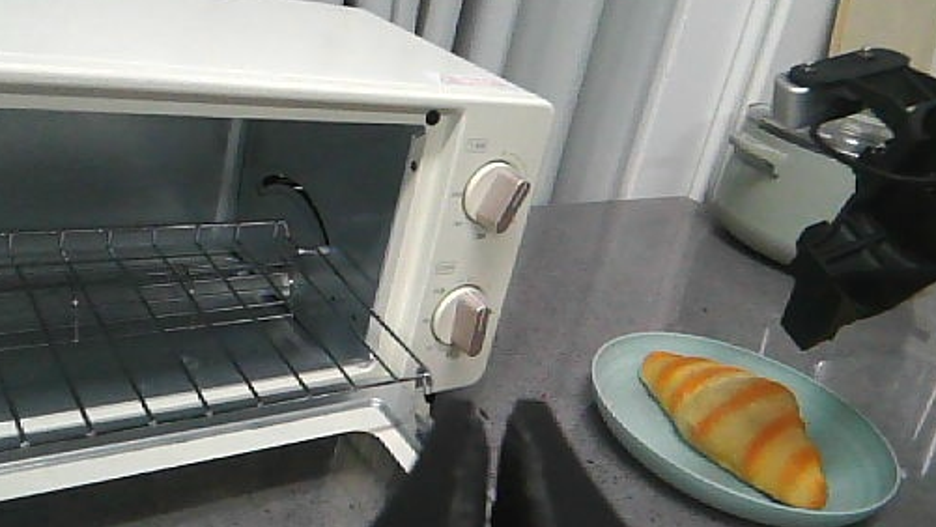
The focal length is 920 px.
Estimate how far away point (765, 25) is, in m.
1.092
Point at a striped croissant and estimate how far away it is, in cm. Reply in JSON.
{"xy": [740, 415], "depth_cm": 56.7}
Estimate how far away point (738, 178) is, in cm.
98.0
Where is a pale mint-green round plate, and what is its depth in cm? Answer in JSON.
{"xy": [856, 453], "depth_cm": 61.9}
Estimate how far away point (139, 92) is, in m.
0.353
